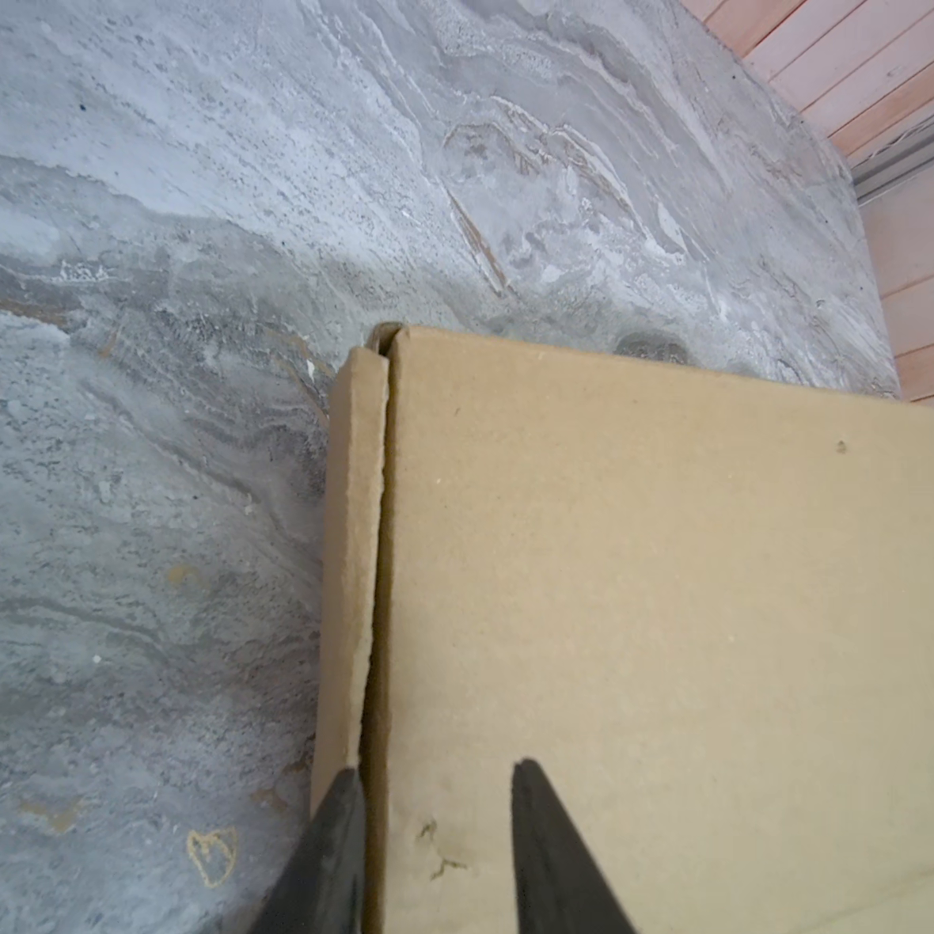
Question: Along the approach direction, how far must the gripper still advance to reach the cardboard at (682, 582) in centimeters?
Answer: 6.4 cm.

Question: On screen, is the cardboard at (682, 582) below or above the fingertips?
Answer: Above.

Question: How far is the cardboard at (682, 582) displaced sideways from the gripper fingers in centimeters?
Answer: Right: 7.3 cm.

